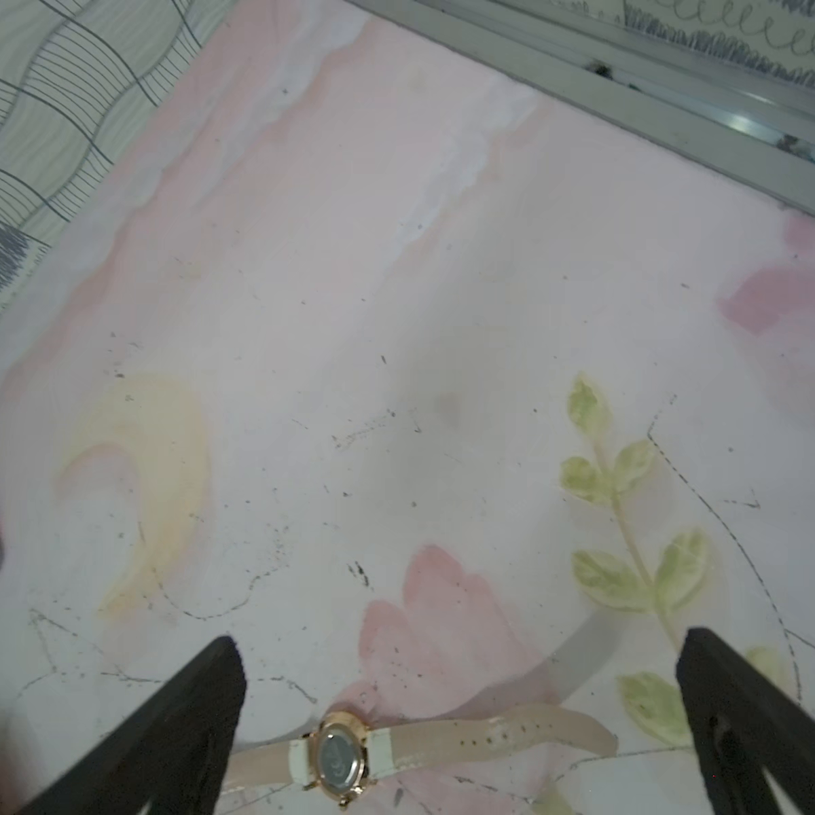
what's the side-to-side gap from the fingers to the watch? left: 0.052 m
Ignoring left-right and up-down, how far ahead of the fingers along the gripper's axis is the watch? 0.053 m
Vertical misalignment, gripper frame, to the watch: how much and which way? down: 0.136 m
